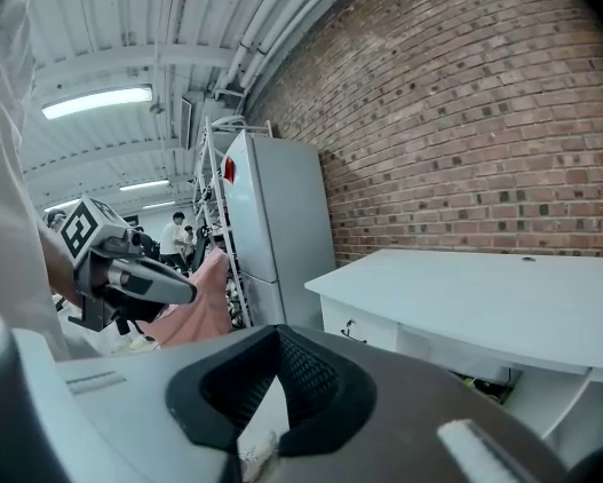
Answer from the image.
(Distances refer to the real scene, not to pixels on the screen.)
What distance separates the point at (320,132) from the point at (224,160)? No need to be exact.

719 millimeters

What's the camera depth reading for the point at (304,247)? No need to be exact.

1072 millimeters

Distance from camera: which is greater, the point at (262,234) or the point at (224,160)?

the point at (224,160)

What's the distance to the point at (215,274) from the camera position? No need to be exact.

981 millimeters

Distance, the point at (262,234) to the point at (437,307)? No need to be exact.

783 millimeters

